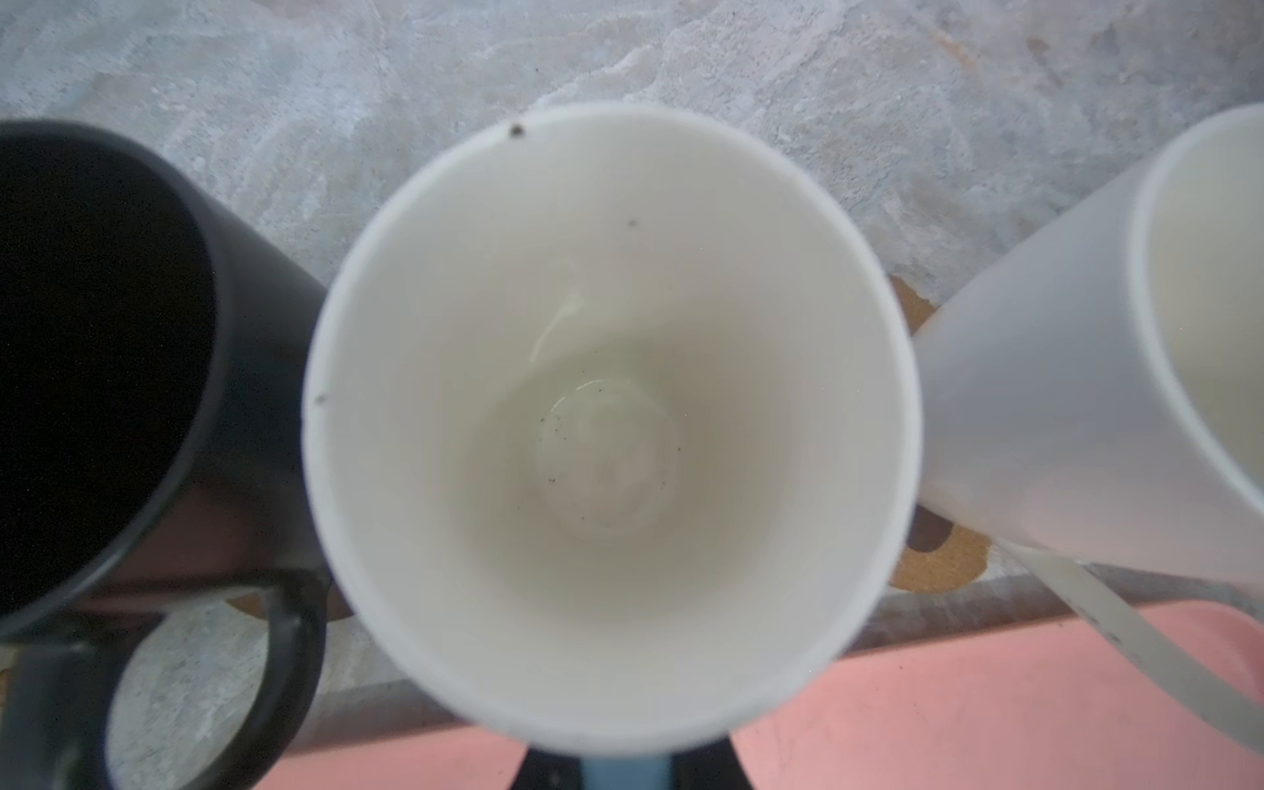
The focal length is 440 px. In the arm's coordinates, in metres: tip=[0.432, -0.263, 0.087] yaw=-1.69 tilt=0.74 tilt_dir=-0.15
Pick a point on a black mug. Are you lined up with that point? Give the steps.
Black mug: at (102, 343)
Where the gripper would land if it went straight down: (619, 604)
Gap right in the image ≈ -0.127 m
Gap up in the image ≈ 0.065 m
Image right, in the arm's axes = (cos(yaw), sin(yaw)) = (cos(-1.69), sin(-1.69)) = (-0.119, -0.993)
Image up, in the arm's axes = (-sin(yaw), cos(yaw)) = (0.993, -0.119)
Move = gap right * image right + gap up * image up = -0.127 * (-0.119, -0.993) + 0.065 * (0.993, -0.119) = (0.080, 0.118) m
Goal = tip + move = (0.432, -0.263) + (0.080, 0.118) = (0.512, -0.145) m
Distance to move = sqrt(0.080^2 + 0.118^2) = 0.143 m
Lined up (within 0.02 m)? 0.143 >= 0.02, so no
